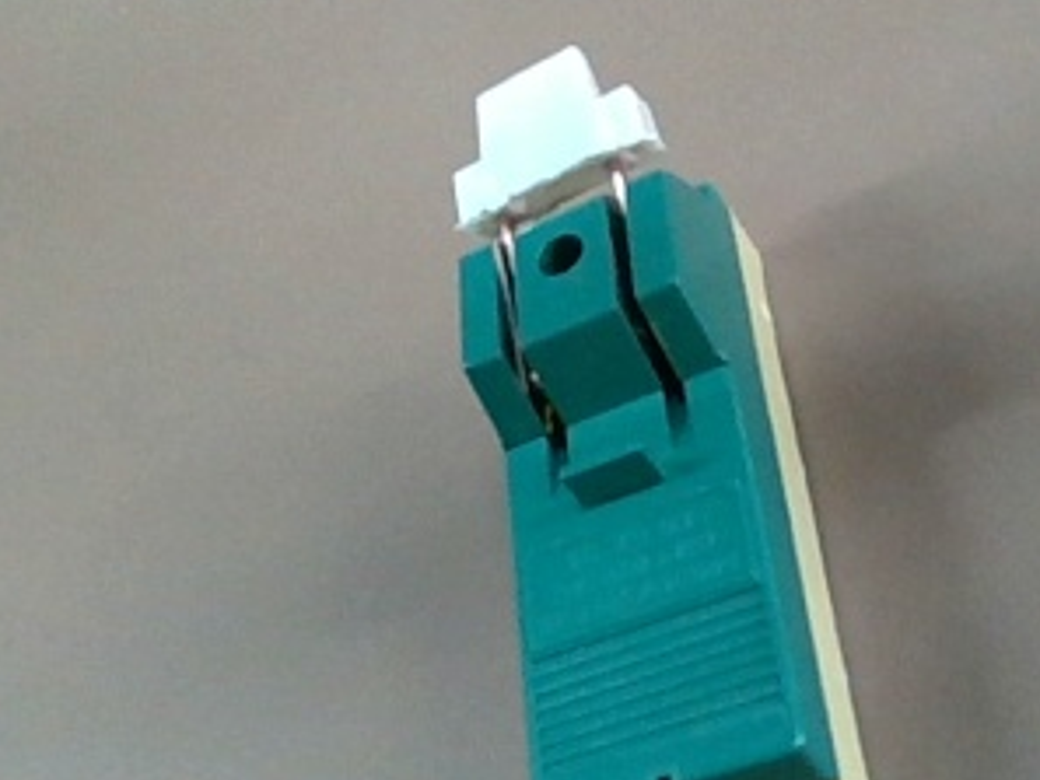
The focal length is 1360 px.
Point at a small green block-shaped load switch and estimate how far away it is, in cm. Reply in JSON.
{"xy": [681, 641], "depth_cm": 19.8}
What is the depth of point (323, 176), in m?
0.360
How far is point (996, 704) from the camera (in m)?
0.203
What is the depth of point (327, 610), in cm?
27.7
